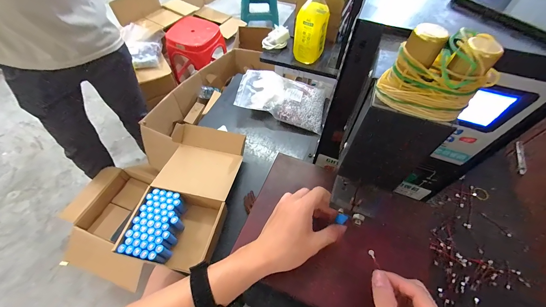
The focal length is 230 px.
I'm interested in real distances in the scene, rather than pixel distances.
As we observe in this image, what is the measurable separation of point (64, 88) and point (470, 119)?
1109 mm

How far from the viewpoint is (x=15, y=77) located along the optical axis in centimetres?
68.9

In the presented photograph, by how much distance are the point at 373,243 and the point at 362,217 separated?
29.3 centimetres

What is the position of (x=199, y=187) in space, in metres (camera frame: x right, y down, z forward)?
(-0.156, 0.072, 0.493)

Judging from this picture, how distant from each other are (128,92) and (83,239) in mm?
761

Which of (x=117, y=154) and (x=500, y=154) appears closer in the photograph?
(x=500, y=154)

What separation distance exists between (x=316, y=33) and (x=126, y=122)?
0.936 meters

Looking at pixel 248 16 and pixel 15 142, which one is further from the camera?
pixel 248 16

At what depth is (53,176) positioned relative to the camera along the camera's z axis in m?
1.365

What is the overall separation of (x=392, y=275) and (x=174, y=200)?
39.3 cm

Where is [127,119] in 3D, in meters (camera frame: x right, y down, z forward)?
(-0.677, -0.159, 1.081)

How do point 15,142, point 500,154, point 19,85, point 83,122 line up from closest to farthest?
1. point 500,154
2. point 19,85
3. point 83,122
4. point 15,142

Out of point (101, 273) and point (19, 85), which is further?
point (101, 273)

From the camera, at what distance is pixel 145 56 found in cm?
129.4

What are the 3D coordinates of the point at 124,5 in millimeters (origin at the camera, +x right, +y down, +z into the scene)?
(-949, -944, 1479)

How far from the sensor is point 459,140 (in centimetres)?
32.3

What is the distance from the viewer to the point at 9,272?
42.46 inches

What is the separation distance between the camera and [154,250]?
16.26 inches

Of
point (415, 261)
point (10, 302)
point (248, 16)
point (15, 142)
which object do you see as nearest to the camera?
point (415, 261)

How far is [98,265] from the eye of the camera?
119.9 cm

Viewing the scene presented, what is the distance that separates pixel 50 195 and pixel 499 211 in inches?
73.28

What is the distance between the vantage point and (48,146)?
143.1 centimetres

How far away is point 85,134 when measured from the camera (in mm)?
980
